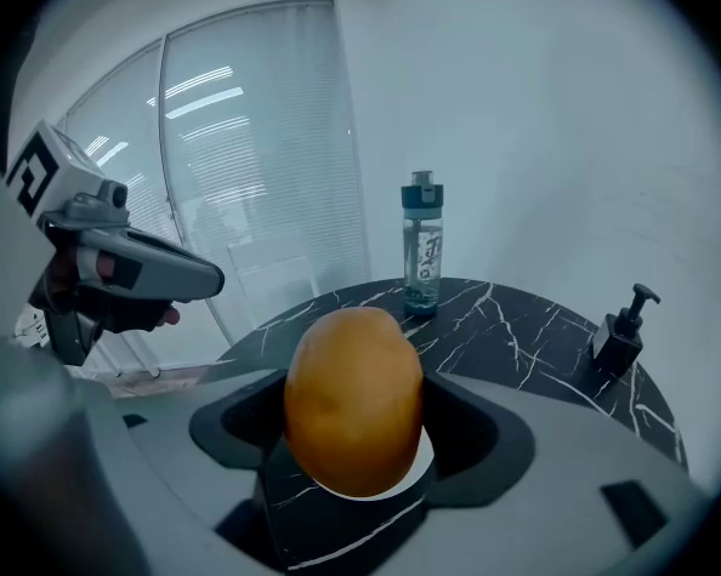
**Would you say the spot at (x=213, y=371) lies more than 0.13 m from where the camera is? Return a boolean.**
True

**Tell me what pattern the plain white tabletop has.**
The tabletop is black, with white marble-like veins.

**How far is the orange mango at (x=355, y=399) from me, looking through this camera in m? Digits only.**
0.071

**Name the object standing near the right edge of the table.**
It is a dark pump dispenser bottle.

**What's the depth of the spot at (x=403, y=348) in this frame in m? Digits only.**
0.097

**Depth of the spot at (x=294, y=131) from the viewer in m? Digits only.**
0.777

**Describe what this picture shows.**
A gripper holds an orange-yellow fruit over a round black marbled table with a water bottle and a pump dispenser on it, while another handheld gripper device is visible at the left in front of a glass partition with blinds.

